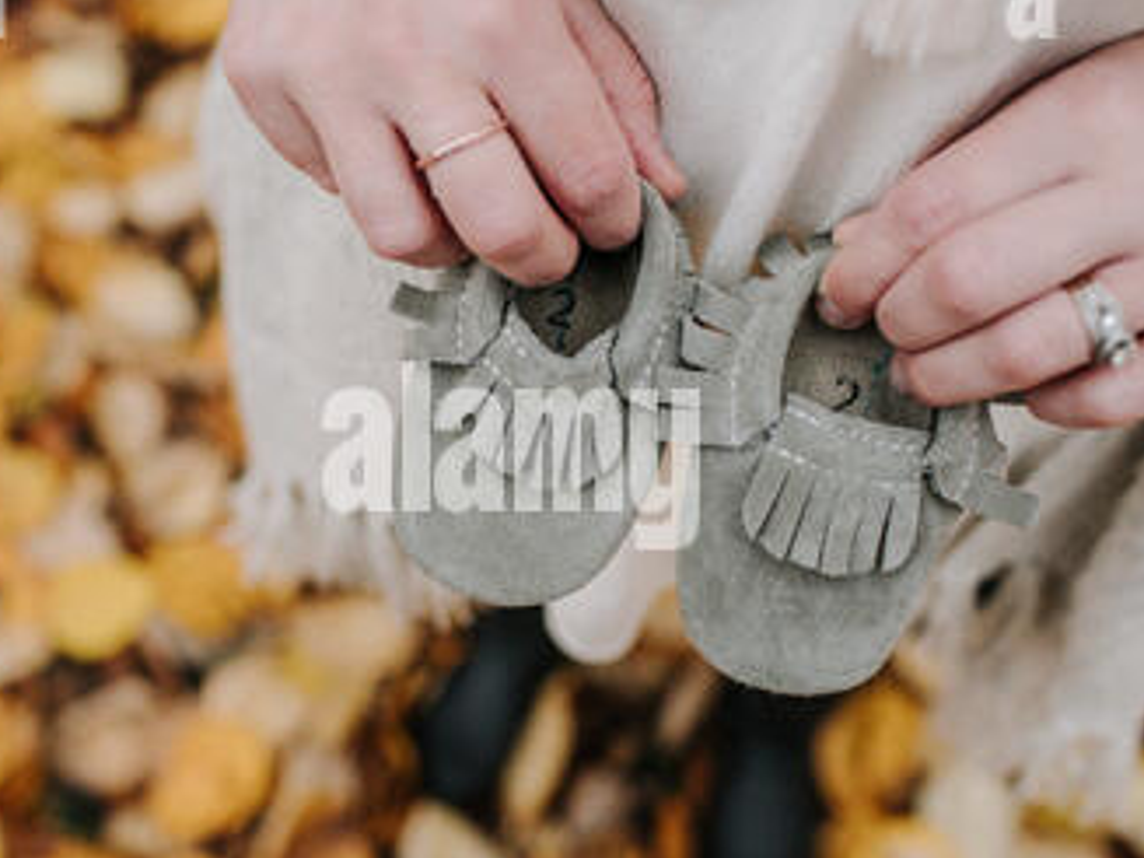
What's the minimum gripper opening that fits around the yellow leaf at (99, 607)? 5.3 cm
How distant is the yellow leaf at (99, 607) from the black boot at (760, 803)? 31.7 cm
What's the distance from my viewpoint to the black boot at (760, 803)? 79.5 cm
